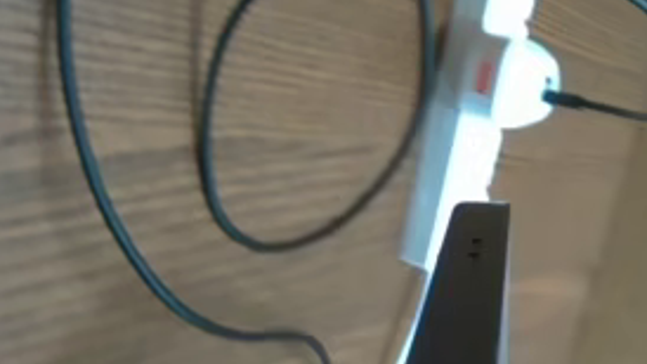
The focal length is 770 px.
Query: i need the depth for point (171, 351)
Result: 35.3 cm.
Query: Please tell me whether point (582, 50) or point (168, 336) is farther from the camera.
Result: Point (582, 50) is the more distant one.
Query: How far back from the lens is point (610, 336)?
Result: The depth is 83.2 cm.
